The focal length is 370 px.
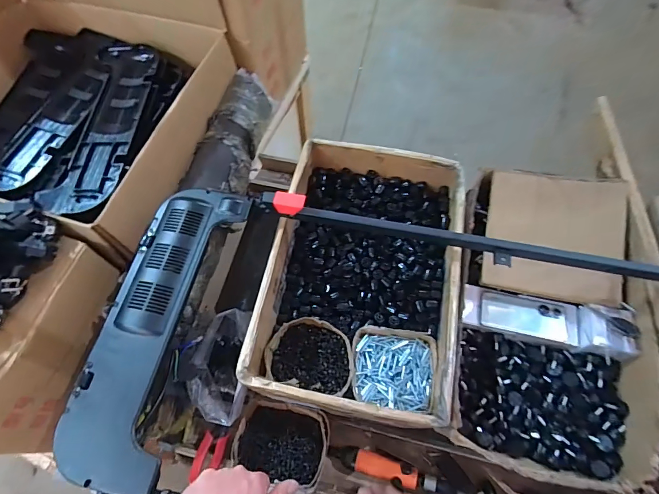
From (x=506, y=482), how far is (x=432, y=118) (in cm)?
186.4

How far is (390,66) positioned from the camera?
2.215m

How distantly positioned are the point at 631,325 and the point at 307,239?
2.125ft

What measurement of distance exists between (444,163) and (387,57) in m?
1.771

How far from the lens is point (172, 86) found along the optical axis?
0.877m

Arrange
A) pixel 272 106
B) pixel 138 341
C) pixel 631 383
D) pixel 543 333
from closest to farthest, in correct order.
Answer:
1. pixel 138 341
2. pixel 631 383
3. pixel 543 333
4. pixel 272 106

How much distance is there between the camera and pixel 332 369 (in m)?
0.702

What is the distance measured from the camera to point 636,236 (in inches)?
28.42

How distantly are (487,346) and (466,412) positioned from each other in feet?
0.436

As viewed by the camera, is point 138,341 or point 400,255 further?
point 400,255

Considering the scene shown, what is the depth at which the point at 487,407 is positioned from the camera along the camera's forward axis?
70.2 cm

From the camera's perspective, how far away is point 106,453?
0.517 m

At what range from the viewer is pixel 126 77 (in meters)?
0.889

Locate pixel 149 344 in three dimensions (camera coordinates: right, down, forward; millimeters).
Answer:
(-279, 151, 578)

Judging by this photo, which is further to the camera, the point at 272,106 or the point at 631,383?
the point at 272,106

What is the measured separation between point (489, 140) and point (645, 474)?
67.53 inches

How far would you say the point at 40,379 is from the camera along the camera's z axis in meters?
0.608

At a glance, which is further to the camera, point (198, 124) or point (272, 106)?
point (272, 106)

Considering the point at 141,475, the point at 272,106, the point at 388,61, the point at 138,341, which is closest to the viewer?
the point at 141,475

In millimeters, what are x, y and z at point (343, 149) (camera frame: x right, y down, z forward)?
(31, -216, 824)

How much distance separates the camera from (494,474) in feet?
2.355

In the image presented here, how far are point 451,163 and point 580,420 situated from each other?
0.541 meters

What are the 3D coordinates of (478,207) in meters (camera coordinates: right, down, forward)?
(0.334, -0.089, 0.838)
